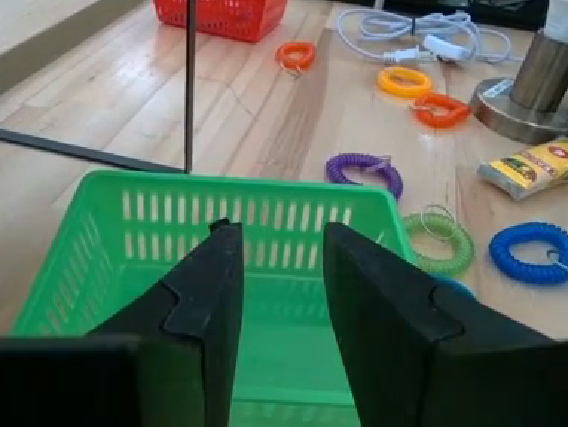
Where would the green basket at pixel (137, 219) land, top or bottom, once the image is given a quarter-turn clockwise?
Top
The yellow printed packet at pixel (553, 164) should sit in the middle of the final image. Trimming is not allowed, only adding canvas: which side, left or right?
Right
